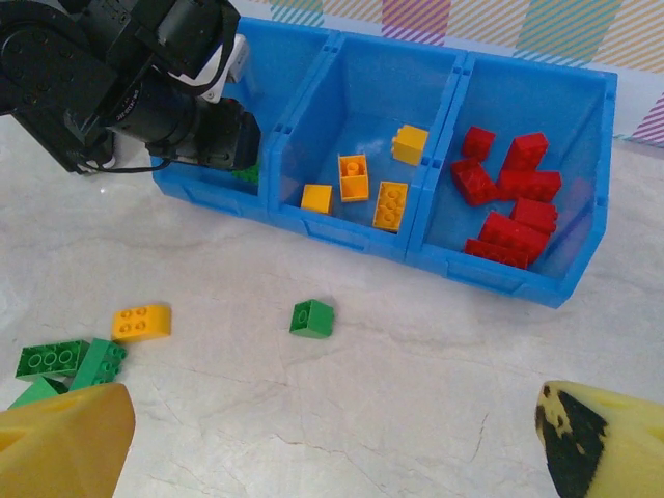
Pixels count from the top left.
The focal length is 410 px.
Input: Comparing the green brick seen at x=312, y=321 with the blue bin seen at x=510, y=98, which is smaller in real life?
Output: The green brick.
Input: Toward which side of the frame must the yellow brick seen at x=148, y=322 be moved to get to the blue bin seen at x=510, y=98? Say left or right.
Output: Right.
Input: Keeping the yellow brick seen at x=148, y=322 where it is, which way must the green brick seen at x=312, y=321 be moved to reach it, right or left?
Output: Left.
Input: with the blue bin seen at x=510, y=98 as reference, is the yellow brick seen at x=148, y=322 up or down in the image
Output: Down.
Input: Is a gripper opening of 6 centimetres wide enough to fit around the yellow brick seen at x=148, y=322?
Output: Yes.
